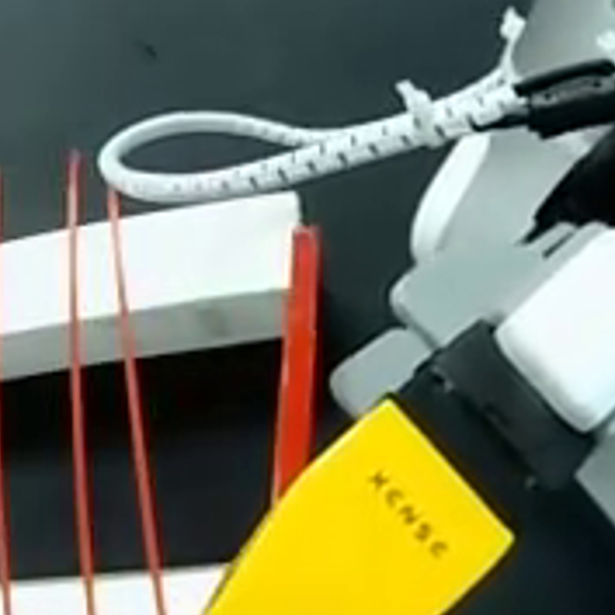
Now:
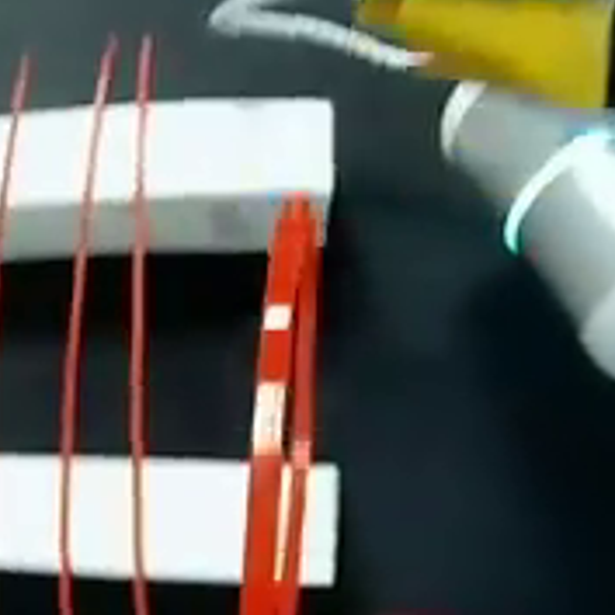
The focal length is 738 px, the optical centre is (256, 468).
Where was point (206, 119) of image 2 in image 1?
[177, 228]
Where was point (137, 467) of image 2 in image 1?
[156, 576]
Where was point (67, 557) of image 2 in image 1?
out of view
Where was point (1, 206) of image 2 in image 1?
out of view
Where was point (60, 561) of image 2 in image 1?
out of view
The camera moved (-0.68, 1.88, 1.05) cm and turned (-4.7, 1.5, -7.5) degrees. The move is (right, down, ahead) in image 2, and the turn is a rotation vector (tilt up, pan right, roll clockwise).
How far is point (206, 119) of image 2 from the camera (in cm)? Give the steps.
Match in image 1: (177, 228)
Lens distortion: too large to triangulate
Depth by eye: about 39.6 cm
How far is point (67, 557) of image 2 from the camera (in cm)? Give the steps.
Match in image 1: out of view, so can't triangulate
Depth by eye: about 39.5 cm
